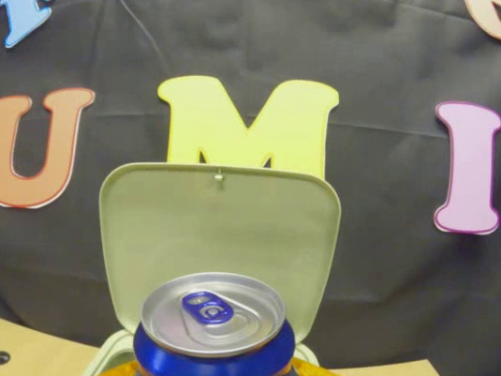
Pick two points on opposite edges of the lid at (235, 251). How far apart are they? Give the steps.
Actual span ~ 19.2 cm
Edges: (102, 243), (331, 257)
Span in pixels = sqrt((331 - 102)**2 + (257 - 243)**2) = 229 px
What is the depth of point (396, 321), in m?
0.546
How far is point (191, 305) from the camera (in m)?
0.116
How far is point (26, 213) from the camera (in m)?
0.552
